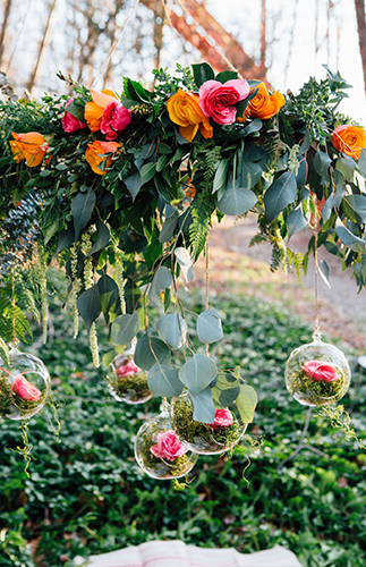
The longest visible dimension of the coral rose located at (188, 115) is 71 millimetres.
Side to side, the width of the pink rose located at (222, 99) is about 69 millimetres.
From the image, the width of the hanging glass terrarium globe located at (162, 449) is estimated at 102 millimetres.
